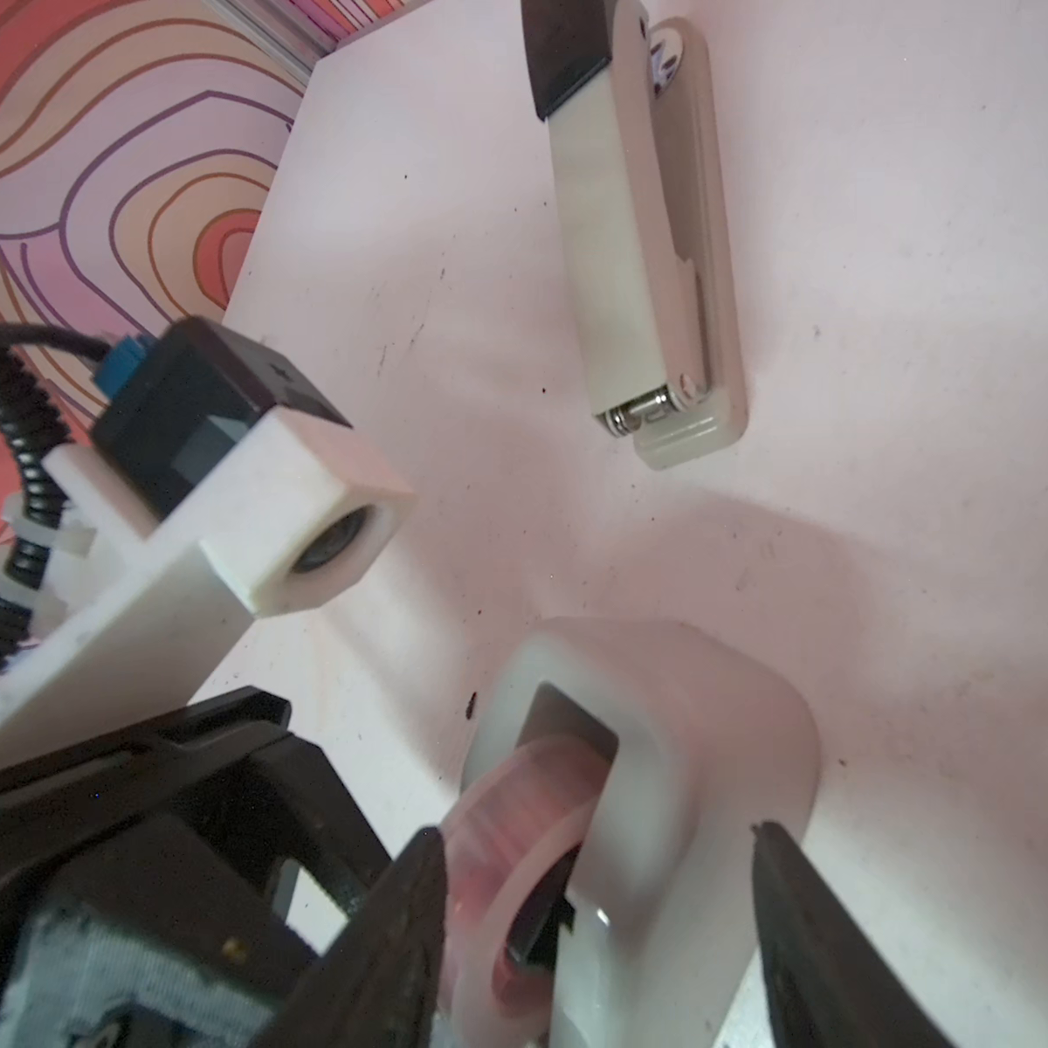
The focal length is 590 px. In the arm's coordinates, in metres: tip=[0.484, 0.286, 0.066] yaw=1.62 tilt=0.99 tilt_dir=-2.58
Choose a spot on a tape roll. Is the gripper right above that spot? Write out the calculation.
Tape roll: at (520, 820)
Where the gripper would land: (641, 852)
Gap right in the image ≈ -0.023 m
Gap up in the image ≈ 0.004 m
Image right, in the arm's axes = (cos(yaw), sin(yaw)) = (cos(1.62), sin(1.62)) = (-0.049, 0.999)
Image up, in the arm's axes = (-sin(yaw), cos(yaw)) = (-0.999, -0.049)
Move = gap right × image right + gap up × image up = -0.023 × (-0.049, 0.999) + 0.004 × (-0.999, -0.049) = (-0.003, -0.023) m
New position = tip + move = (0.484, 0.286) + (-0.003, -0.023) = (0.481, 0.263) m
Distance to move = √((-0.003)² + (-0.023)²) = 0.023 m
Lined up (within 0.02 m)? 0.023 ≥ 0.02, so no
